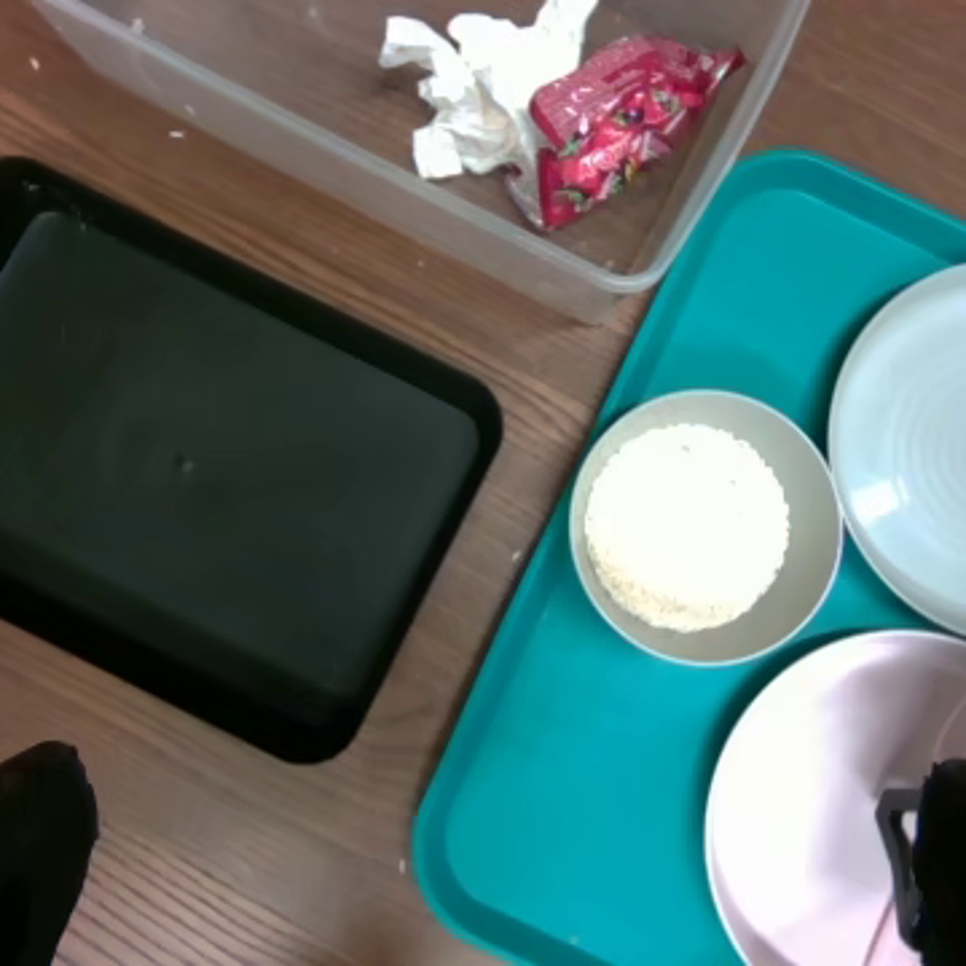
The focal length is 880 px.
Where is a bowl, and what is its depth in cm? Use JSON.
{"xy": [733, 642], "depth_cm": 39.7}
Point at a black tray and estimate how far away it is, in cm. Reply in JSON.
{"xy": [138, 446], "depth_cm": 41.9}
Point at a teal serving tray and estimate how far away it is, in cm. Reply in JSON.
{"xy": [562, 873], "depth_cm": 40.9}
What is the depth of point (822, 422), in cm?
43.3
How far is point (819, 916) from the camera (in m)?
0.408
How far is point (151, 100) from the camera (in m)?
0.427
